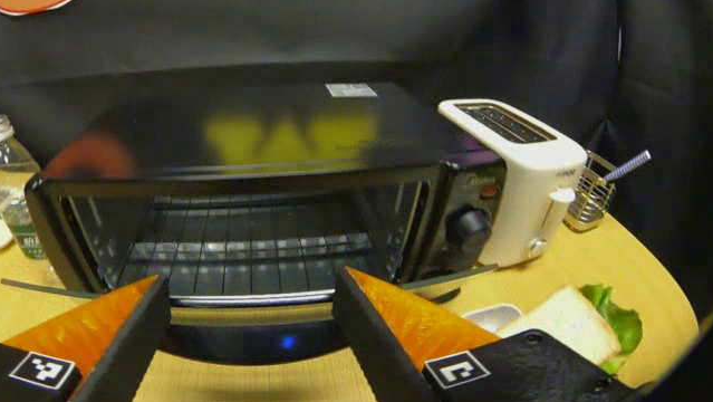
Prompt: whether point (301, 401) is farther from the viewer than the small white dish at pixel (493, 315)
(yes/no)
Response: No.

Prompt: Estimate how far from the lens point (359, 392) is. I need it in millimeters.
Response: 255 mm, roughly.

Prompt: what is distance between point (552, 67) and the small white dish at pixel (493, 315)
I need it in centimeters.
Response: Looks like 66.9 cm.

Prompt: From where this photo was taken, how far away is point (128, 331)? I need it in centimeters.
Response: Roughly 9.3 cm from the viewpoint.

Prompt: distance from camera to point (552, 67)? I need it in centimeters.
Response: That's 67.7 cm.

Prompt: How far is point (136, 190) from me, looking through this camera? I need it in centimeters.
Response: Roughly 16.9 cm.

